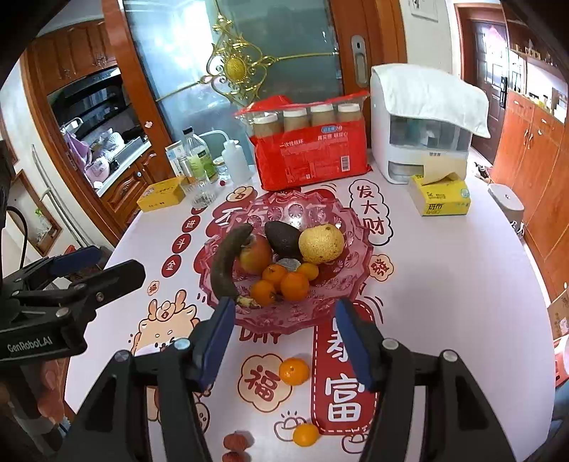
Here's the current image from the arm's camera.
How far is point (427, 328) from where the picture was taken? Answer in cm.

About 26.3 centimetres

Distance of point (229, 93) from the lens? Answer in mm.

About 526 millimetres

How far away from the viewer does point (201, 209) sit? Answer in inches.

About 22.5 inches

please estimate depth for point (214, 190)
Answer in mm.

About 586 millimetres

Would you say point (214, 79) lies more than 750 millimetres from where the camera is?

No

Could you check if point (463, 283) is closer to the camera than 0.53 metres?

Yes

